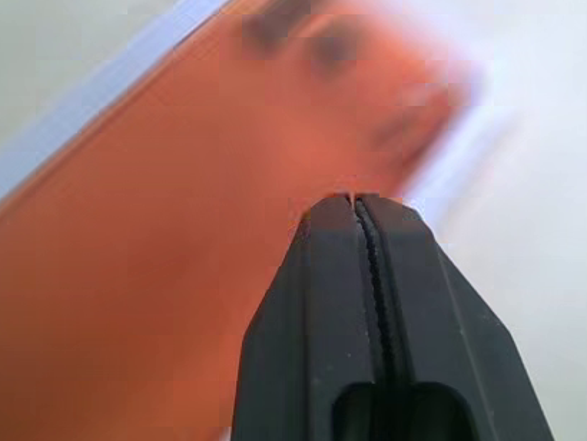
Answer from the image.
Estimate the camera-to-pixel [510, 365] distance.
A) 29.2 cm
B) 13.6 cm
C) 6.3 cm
C
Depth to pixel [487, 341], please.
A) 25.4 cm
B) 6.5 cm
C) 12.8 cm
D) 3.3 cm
B
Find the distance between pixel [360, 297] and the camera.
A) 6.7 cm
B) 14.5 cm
A
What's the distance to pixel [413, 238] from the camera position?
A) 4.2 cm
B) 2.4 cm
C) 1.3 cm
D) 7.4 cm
D
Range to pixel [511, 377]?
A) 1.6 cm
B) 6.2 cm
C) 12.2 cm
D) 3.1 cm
B
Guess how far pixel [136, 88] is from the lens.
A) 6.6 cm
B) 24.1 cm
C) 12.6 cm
C
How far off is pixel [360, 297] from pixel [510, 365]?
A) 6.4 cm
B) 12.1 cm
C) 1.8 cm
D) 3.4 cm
C
